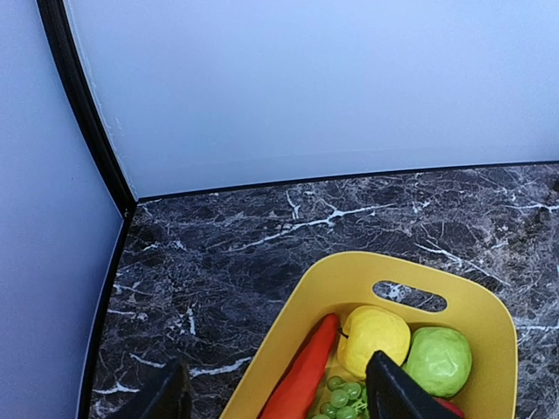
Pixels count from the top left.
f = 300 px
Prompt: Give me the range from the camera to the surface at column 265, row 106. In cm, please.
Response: 46.8

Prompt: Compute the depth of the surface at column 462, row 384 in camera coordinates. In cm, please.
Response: 21.2

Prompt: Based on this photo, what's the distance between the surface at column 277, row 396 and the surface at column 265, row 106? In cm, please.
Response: 41.1

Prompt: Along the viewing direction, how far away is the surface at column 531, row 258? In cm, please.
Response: 36.1

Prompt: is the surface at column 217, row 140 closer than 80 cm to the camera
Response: Yep

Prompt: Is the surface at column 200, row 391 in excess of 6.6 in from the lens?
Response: Yep

